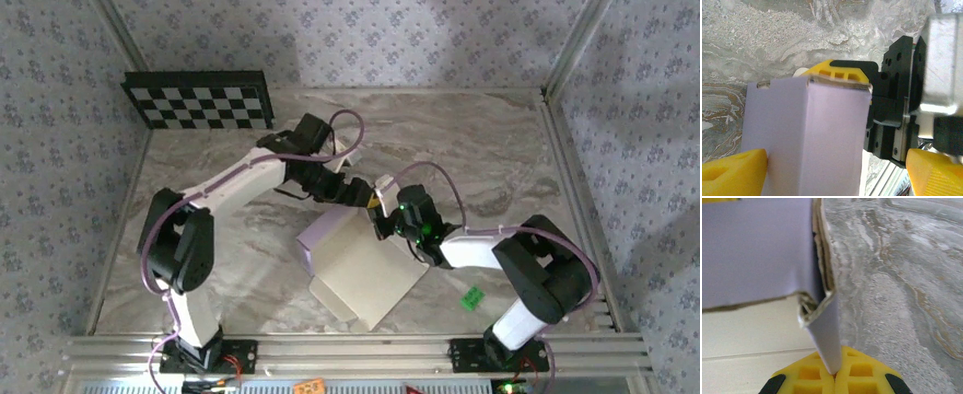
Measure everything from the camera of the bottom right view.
Query: For this image, determine the depth of the spot at (912, 342).
Result: The distance between the lens and the spot at (912, 342) is 16 cm.
Query: Give the depth of the spot at (947, 249) relative to the camera.
Result: The spot at (947, 249) sits 23 cm from the camera.
Query: Please report the distance between the lens and the spot at (854, 336).
Result: The spot at (854, 336) lies at roughly 17 cm from the camera.
